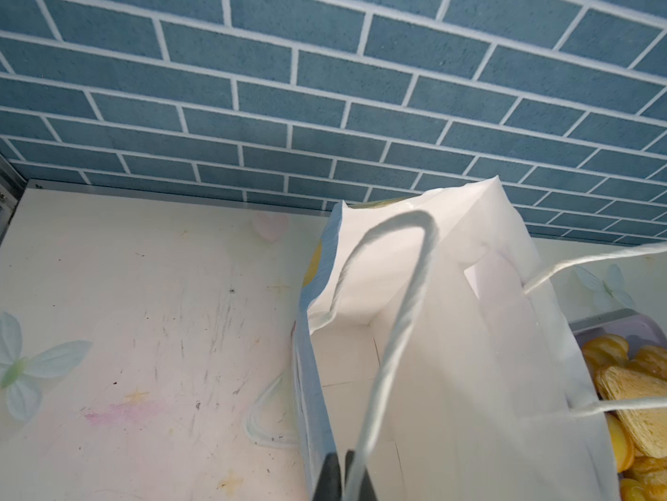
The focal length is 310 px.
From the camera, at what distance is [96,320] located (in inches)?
14.89

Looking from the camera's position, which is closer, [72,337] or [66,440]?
[66,440]

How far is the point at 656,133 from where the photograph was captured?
0.411m

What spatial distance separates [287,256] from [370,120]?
7.84 inches

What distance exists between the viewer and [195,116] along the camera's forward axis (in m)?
0.395

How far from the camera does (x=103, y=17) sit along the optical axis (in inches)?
12.31

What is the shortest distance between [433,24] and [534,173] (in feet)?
0.878

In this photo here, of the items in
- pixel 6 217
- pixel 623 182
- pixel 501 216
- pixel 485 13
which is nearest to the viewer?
pixel 501 216

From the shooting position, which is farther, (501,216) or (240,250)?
(240,250)

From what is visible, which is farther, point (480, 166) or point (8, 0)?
point (480, 166)

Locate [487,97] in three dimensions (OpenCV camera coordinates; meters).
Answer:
(0.174, -0.157, 0.367)

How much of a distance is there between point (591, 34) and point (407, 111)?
0.584ft

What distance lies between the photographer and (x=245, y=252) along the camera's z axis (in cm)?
45.0

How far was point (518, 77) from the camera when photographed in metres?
0.349

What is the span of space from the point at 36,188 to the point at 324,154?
407 millimetres

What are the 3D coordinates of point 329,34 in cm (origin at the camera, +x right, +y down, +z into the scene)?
(-0.4, -18.8, 32.0)

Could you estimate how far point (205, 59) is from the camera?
0.342m

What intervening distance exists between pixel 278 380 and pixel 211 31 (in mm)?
346

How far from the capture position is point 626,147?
1.401 ft

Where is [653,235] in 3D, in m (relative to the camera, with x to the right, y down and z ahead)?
(0.623, -0.026, 0.602)

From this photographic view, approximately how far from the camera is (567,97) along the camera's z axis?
368 millimetres

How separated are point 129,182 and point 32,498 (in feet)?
1.196

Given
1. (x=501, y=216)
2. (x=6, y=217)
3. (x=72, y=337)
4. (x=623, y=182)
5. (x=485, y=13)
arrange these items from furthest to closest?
1. (x=623, y=182)
2. (x=6, y=217)
3. (x=72, y=337)
4. (x=485, y=13)
5. (x=501, y=216)
